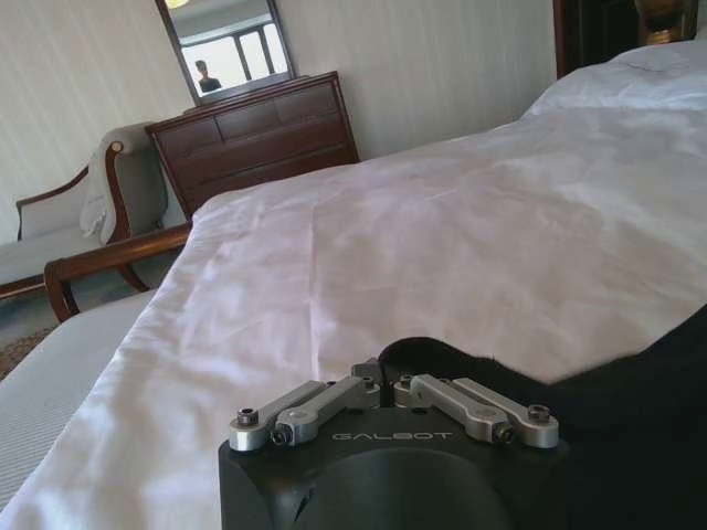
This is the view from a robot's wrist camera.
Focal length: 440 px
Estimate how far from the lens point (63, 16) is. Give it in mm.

approximately 2613 mm

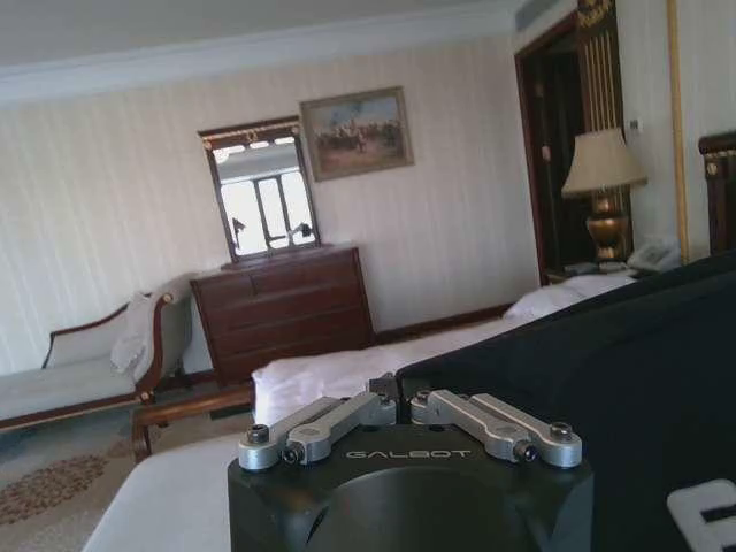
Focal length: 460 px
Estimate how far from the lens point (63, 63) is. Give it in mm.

approximately 3074 mm

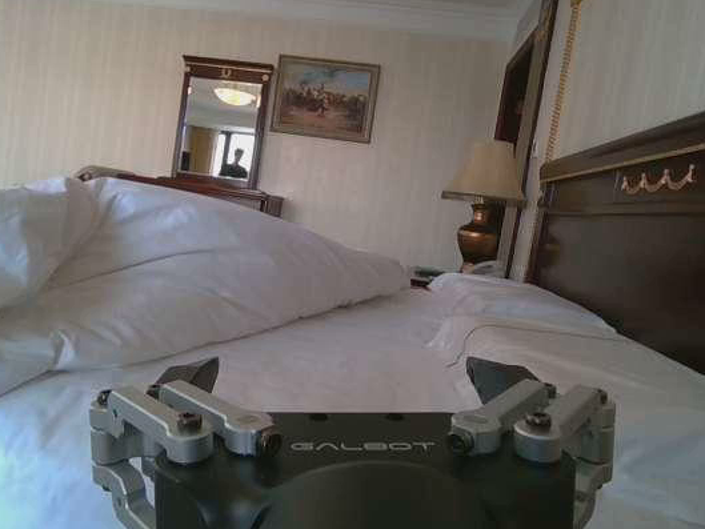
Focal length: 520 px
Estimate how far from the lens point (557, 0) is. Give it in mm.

approximately 2768 mm

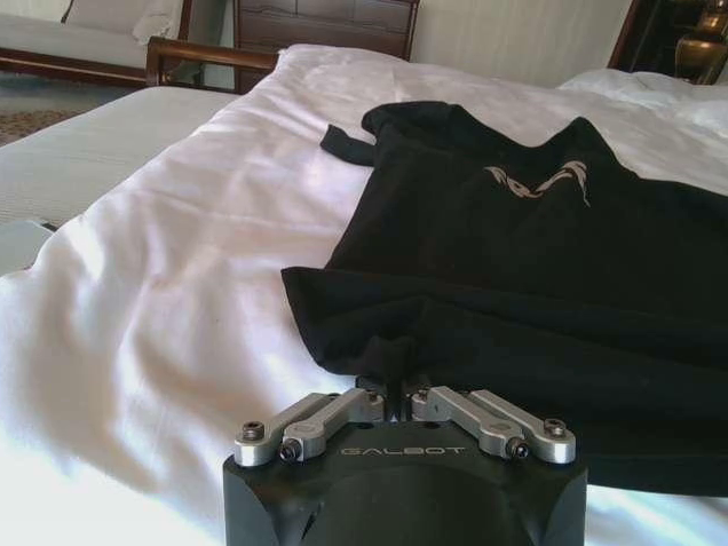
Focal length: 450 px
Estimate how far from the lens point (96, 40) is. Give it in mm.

approximately 2755 mm

